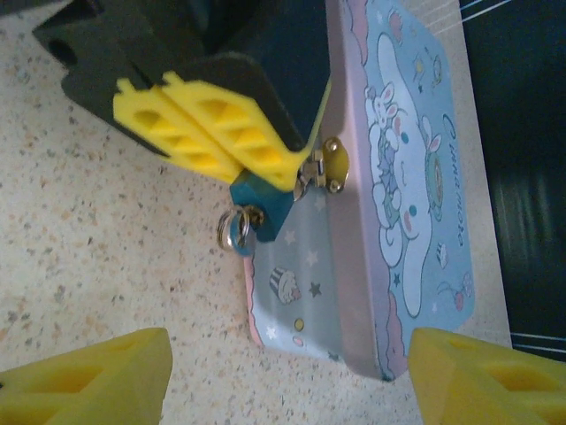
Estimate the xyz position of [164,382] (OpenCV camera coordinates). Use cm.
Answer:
(-3.2, 4.4, 9.1)

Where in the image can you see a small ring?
(233, 233)

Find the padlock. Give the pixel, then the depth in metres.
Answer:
[262,199], 0.117 metres

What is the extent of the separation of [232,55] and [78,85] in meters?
0.045

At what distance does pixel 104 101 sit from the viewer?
0.084 metres

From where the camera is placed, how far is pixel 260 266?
6.64 inches

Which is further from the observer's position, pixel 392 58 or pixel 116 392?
pixel 392 58

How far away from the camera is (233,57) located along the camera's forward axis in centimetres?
6.0

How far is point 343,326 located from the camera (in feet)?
0.450

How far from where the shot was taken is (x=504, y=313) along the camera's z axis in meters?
0.537

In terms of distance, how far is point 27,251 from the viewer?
12.0cm

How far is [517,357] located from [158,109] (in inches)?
3.84

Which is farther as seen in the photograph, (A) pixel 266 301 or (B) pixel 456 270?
(B) pixel 456 270

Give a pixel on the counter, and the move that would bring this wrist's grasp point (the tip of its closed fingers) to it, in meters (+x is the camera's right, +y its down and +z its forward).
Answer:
(97, 258), offset (-0.075, -0.018, 0.043)

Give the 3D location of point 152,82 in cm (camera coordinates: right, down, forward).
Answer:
(-2.9, -3.0, 7.6)

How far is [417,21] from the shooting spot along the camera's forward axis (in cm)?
19.1

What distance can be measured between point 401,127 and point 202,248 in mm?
111

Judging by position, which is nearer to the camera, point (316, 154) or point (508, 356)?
point (508, 356)

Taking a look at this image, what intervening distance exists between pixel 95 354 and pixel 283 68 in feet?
0.244

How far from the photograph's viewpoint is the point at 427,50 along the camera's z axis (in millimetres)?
198
